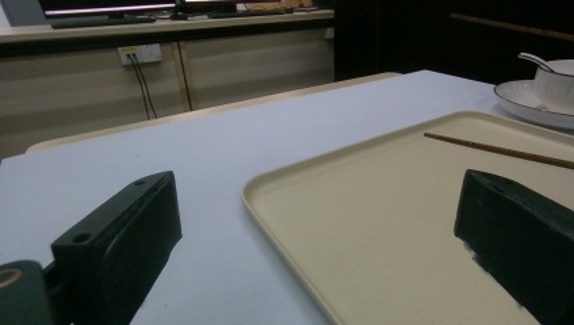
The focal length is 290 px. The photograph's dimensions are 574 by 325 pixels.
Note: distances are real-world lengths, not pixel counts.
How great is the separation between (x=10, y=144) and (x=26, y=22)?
0.628m

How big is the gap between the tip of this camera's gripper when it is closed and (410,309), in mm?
125

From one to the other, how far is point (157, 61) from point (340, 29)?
0.894 meters

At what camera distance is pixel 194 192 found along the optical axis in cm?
29.6

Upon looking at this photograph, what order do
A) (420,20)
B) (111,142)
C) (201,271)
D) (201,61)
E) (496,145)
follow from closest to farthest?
(201,271)
(496,145)
(111,142)
(420,20)
(201,61)

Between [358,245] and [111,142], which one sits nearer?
[358,245]

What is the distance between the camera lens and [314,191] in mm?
288

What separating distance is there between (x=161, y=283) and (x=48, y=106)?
142.6 centimetres

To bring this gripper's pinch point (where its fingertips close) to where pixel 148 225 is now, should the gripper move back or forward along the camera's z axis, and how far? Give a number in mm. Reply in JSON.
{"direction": "back", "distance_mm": 39}

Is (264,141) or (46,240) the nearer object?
(46,240)

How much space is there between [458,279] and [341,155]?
173 millimetres

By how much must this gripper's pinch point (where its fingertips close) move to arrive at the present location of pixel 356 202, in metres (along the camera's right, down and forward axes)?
(0.054, 0.029, 0.157)

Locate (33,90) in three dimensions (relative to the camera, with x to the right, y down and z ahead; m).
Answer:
(-1.040, -0.298, 1.193)

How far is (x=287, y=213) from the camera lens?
0.859ft

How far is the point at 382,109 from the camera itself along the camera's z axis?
1.576 ft

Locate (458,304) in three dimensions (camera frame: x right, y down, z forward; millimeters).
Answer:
(106, 88, 181)

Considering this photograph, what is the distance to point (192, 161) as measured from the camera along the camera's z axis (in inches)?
13.81

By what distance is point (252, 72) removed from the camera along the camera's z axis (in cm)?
160.0

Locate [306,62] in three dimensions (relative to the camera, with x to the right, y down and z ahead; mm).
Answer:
(113, -584, 1718)

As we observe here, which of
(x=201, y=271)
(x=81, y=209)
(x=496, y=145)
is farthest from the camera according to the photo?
(x=496, y=145)

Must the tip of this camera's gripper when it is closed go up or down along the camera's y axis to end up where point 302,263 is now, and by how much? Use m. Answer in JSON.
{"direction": "down", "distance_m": 0.066}

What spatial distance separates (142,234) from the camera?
0.072 meters

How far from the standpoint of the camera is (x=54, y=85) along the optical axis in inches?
48.02

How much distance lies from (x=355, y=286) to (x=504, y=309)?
0.088 m

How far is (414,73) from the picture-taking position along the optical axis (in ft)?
2.190

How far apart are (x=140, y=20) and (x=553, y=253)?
159.2 cm

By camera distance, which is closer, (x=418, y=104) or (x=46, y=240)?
(x=46, y=240)
